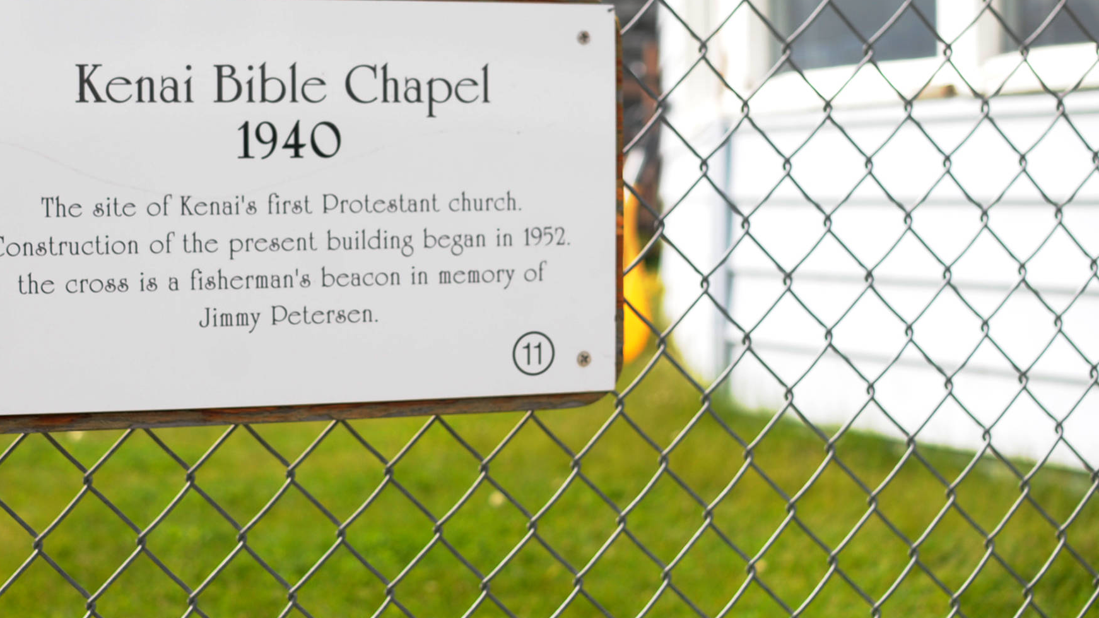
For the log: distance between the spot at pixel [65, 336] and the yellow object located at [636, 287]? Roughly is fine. 262 centimetres
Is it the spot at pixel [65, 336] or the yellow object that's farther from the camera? The yellow object, by depth.
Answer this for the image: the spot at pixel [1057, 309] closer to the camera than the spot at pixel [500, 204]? no
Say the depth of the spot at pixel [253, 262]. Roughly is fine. Looks like 121 centimetres.
